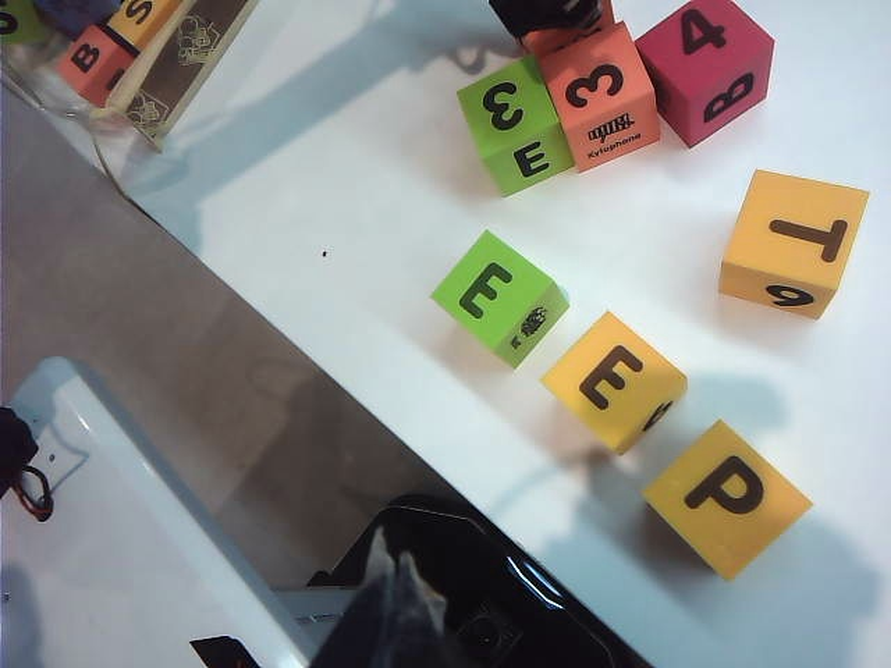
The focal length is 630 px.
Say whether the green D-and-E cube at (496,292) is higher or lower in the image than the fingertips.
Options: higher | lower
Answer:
higher
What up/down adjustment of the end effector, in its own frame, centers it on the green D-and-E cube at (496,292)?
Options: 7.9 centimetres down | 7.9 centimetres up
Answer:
7.9 centimetres down
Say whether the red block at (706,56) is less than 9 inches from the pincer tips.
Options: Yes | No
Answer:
No
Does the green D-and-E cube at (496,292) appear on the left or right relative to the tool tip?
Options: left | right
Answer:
right
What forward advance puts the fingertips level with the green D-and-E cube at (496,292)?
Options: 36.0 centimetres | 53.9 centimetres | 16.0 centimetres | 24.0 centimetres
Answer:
24.0 centimetres
